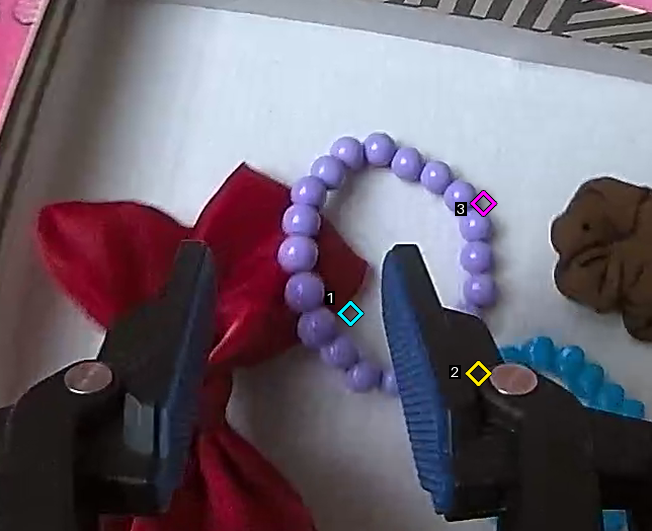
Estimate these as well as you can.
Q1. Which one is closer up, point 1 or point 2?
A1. Point 2.

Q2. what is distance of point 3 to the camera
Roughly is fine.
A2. 18 cm.

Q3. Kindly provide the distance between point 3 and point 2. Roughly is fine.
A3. 10 cm.

